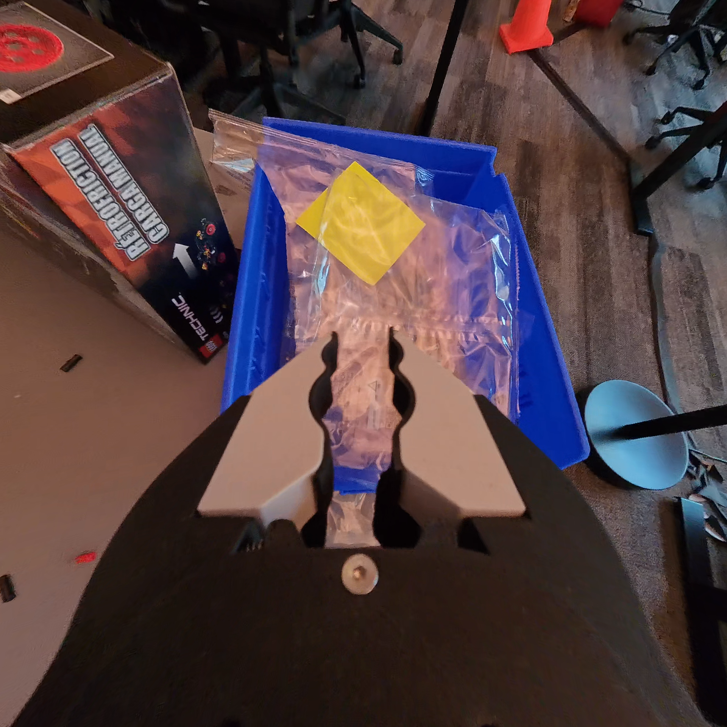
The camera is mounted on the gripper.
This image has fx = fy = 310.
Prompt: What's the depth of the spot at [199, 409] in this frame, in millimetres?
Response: 259 mm

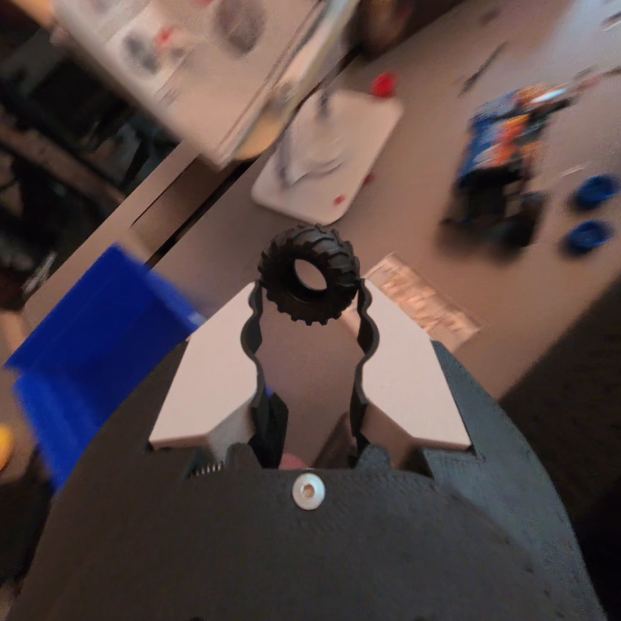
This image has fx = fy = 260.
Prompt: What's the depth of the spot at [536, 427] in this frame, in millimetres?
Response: 251 mm

